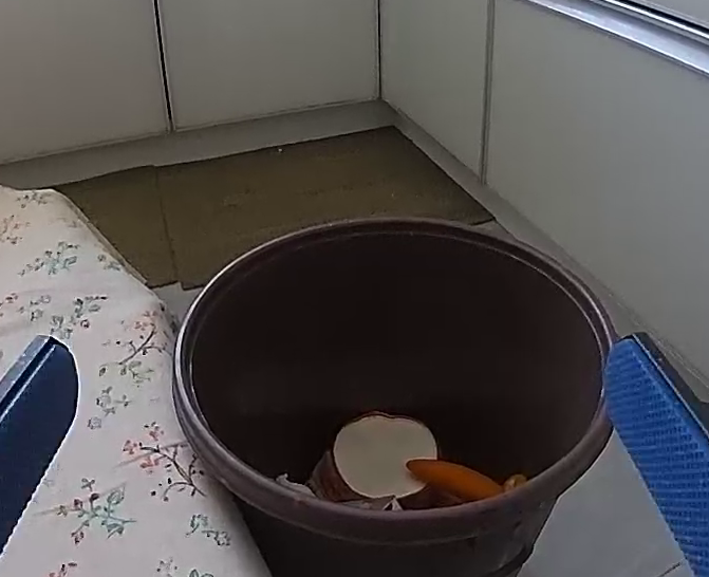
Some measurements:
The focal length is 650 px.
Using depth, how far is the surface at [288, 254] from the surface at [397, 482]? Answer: 206 mm
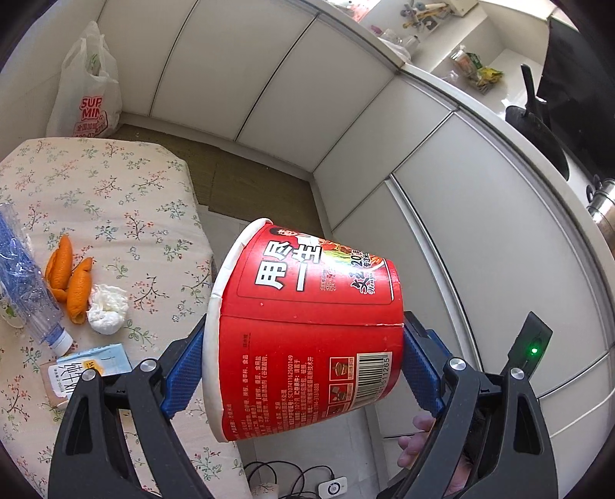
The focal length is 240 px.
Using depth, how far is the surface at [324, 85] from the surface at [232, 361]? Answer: 973 mm
